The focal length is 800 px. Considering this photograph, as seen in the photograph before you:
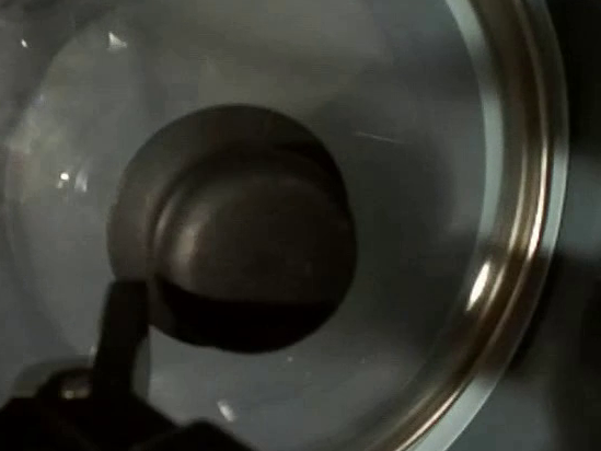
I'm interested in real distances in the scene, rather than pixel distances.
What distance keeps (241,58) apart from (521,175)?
0.08 metres

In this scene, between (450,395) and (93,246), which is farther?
(450,395)

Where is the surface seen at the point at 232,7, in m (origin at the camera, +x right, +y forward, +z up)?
(-0.017, 0.193, 0.053)

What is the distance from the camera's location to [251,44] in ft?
0.64

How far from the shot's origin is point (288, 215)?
0.547 feet

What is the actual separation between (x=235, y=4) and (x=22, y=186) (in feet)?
0.22

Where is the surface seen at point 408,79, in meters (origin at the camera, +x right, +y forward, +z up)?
(0.027, 0.207, 0.037)

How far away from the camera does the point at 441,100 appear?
21.0 centimetres

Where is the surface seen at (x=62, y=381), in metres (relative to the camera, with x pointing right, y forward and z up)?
(-0.034, 0.112, -0.022)

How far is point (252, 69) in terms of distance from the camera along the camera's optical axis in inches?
7.73

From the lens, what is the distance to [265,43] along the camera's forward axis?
196 mm

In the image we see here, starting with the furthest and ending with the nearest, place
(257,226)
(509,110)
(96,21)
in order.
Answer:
(509,110)
(96,21)
(257,226)

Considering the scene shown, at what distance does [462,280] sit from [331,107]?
6.0 cm

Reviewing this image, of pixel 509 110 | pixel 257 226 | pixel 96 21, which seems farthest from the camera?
pixel 509 110

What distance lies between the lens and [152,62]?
191 mm

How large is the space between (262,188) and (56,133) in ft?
0.19

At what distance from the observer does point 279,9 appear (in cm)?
19.6

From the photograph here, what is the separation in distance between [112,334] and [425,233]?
0.358 ft

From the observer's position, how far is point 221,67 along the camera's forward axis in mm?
194

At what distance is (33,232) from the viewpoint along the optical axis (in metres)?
0.19

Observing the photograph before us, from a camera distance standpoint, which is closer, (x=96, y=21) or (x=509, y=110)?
(x=96, y=21)

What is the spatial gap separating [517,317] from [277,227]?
0.09 metres
